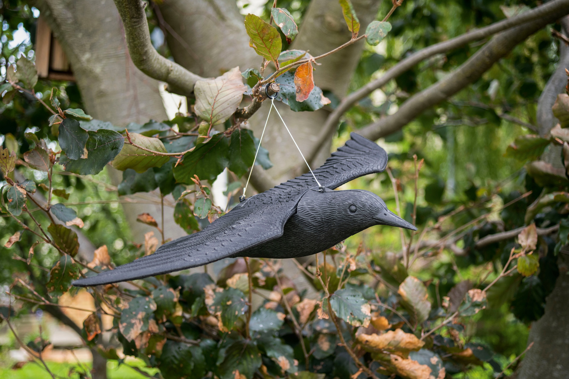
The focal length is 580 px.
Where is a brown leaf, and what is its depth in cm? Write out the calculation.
Position in the image: (391, 342)
Opposite edges: (357, 341), (424, 343)
Apparent span = √((424 − 357)² + (343 − 341)²) = 67 px
True span ≈ 10.9 cm
Distance from the camera = focal length × true span ÷ apparent span = 580 × 10.9 ÷ 67 = 94.4 cm
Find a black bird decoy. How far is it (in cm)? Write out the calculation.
Position in the image: (280, 218)
Opposite edges: (73, 283), (386, 164)
Apparent span = √((386 − 73)² + (283 − 164)²) = 335 px
True span ≈ 42.2 cm
Distance from the camera = focal length × true span ÷ apparent span = 580 × 42.2 ÷ 335 = 73.1 cm
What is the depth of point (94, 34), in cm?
132.0
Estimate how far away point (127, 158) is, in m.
0.85
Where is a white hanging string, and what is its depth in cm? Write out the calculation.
Position in the image: (260, 140)
Opposite edges: (242, 200), (275, 96)
Apparent span = √((275 − 242)² + (200 − 96)²) = 109 px
True span ≈ 15.3 cm
Distance from the camera = focal length × true span ÷ apparent span = 580 × 15.3 ÷ 109 = 81.4 cm
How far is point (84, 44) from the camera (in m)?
1.32
